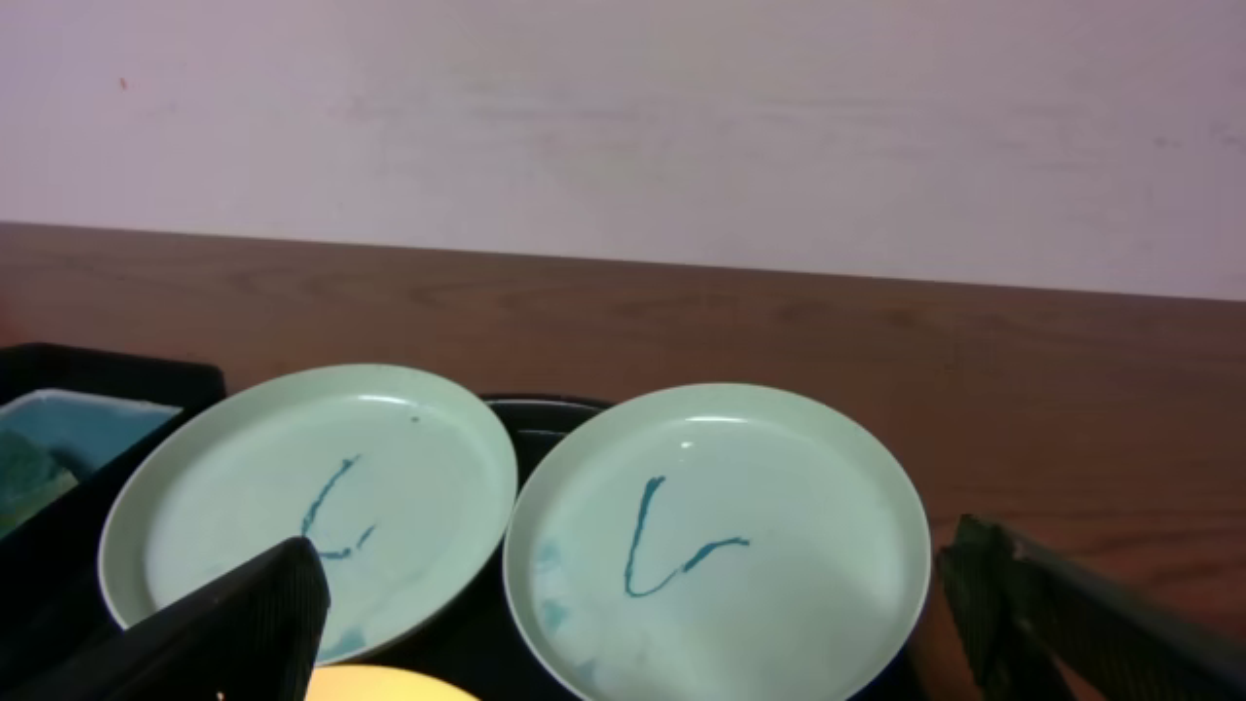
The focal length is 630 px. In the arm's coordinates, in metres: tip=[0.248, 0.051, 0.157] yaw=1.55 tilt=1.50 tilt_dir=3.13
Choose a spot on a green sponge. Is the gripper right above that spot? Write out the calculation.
Green sponge: pixel (36, 479)
Going straight down, the gripper lands: below the image
Gap right in the image ≈ -0.310 m
Gap up in the image ≈ 0.185 m
Image right, in the arm's axes = (cos(yaw), sin(yaw)) = (cos(1.55), sin(1.55)) = (0.021, 1.000)
Image up, in the arm's axes = (-sin(yaw), cos(yaw)) = (-1.000, 0.021)
Move = gap right · image right + gap up · image up = -0.310 · (0.021, 1.000) + 0.185 · (-1.000, 0.021) = (-0.192, -0.306) m
Target = tip + move = (0.248, 0.051) + (-0.192, -0.306) = (0.056, -0.255) m
Length of the move = √((-0.192)² + (-0.306)²) = 0.361 m
Lined up (within 0.02 m)? 0.361 ≥ 0.02, so no
